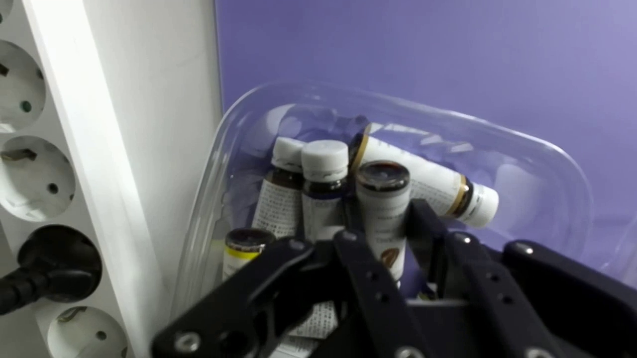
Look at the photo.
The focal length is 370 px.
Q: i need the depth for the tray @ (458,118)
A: I'd estimate 19.5 centimeters.
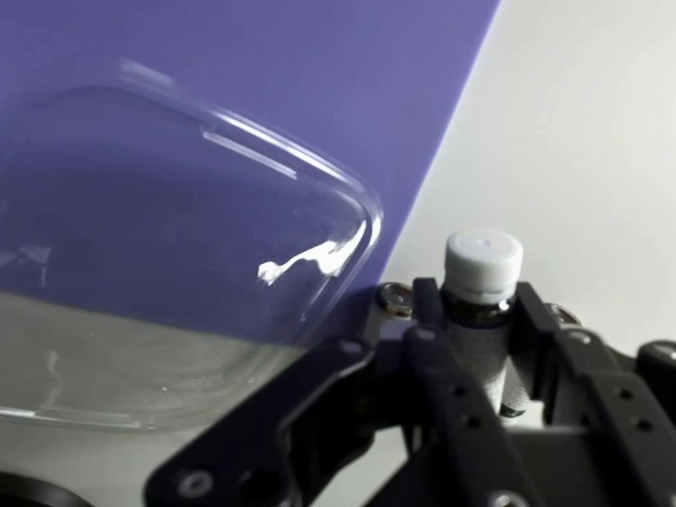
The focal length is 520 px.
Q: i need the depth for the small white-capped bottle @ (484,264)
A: I'd estimate 15.3 centimeters.
